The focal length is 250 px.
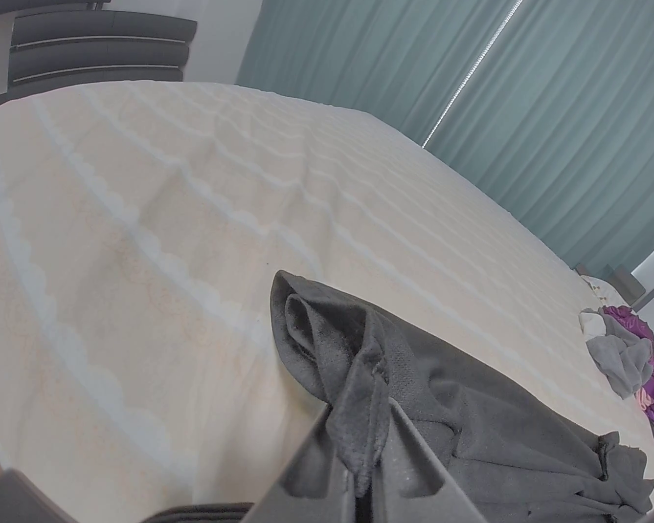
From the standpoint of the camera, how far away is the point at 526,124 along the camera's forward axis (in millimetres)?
1060

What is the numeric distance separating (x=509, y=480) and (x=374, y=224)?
0.926 feet

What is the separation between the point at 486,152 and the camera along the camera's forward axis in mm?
1251

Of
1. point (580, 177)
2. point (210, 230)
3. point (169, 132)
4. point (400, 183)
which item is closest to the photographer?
point (210, 230)

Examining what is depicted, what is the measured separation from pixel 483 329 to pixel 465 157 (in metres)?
1.450

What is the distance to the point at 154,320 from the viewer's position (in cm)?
12.7

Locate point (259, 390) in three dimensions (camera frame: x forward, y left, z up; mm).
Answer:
(120, 36, -65)

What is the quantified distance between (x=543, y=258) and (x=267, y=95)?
1037mm

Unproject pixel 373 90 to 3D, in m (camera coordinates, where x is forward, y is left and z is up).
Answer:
(1.426, -0.269, 1.099)

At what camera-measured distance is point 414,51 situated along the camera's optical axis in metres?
1.198

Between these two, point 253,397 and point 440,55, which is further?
point 440,55

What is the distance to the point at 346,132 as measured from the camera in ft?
2.071

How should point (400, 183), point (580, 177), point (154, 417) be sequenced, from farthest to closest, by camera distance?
1. point (580, 177)
2. point (400, 183)
3. point (154, 417)

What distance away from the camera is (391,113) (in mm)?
1438

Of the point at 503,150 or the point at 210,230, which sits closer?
the point at 210,230

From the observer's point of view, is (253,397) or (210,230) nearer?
(253,397)

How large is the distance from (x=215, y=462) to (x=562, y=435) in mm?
263

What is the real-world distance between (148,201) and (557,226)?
6.128ft

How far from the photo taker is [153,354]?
0.114m

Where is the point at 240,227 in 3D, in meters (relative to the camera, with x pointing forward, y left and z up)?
(0.204, 0.070, 0.028)

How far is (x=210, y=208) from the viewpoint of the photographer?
0.201m

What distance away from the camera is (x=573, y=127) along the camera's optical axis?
914 millimetres

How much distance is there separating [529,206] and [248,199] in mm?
1669
